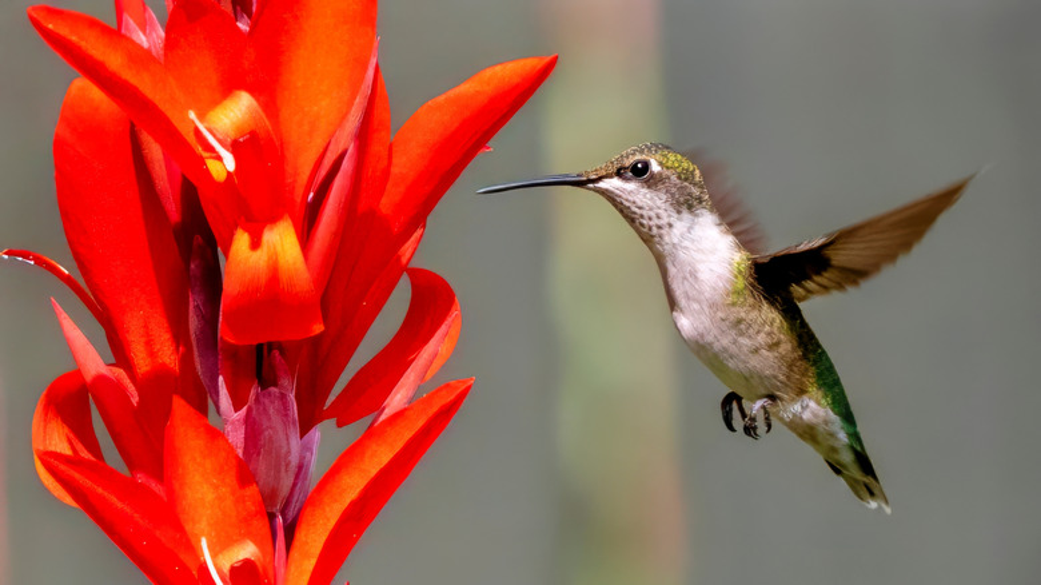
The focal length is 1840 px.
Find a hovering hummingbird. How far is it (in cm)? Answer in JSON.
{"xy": [754, 295], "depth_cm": 28.6}
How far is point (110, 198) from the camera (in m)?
0.188
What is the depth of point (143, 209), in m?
0.189
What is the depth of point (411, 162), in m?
0.192
